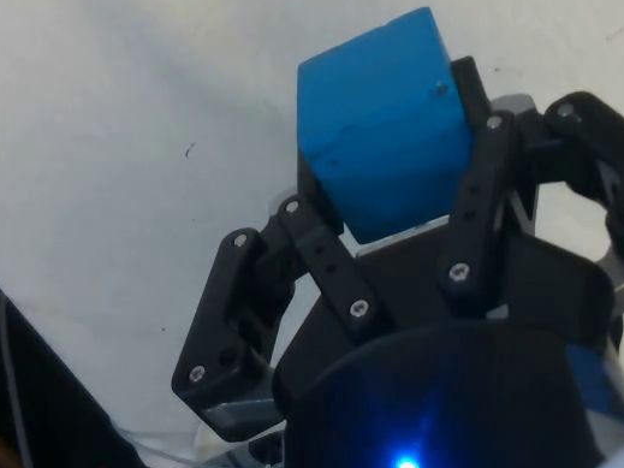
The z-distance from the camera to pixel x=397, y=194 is 0.20 meters.
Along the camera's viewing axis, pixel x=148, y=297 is 0.66 meters out.
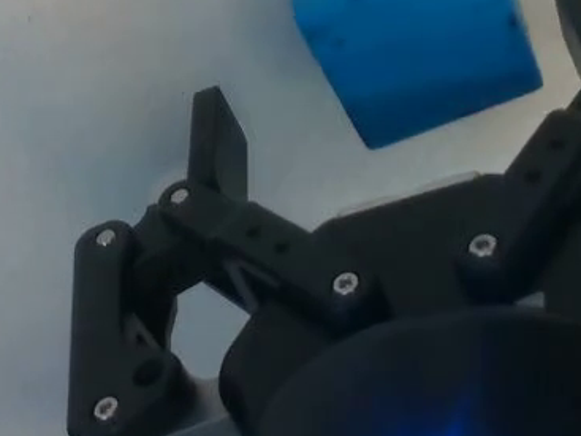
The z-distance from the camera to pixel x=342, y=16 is 0.23 meters.
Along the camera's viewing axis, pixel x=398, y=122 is 0.25 meters out.
